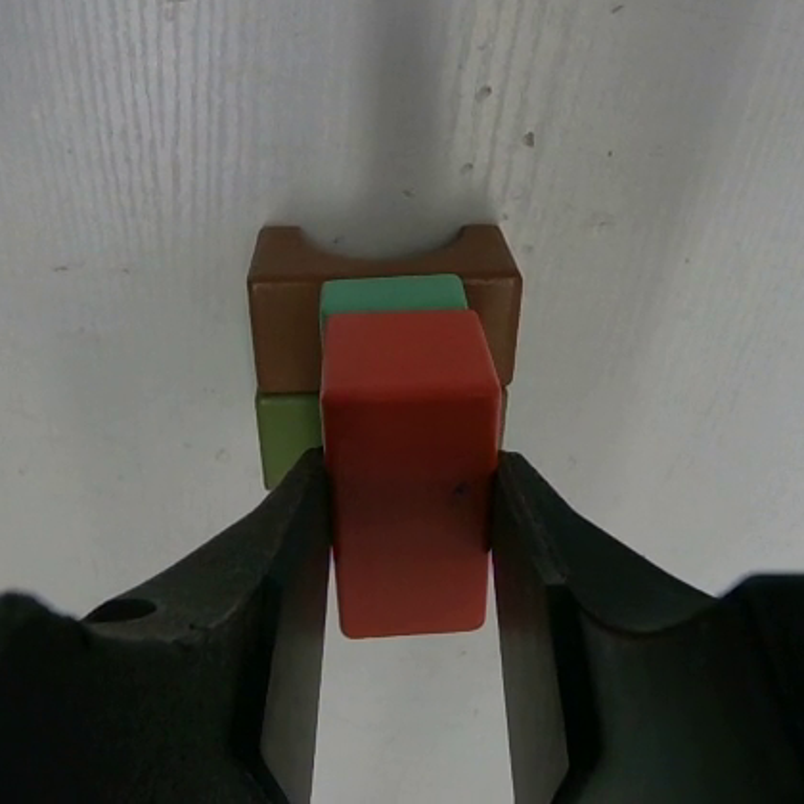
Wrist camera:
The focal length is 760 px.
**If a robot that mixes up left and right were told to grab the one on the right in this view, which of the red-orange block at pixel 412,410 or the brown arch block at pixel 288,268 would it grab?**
the brown arch block

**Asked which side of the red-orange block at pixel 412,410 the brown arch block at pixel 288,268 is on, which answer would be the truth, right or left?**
left

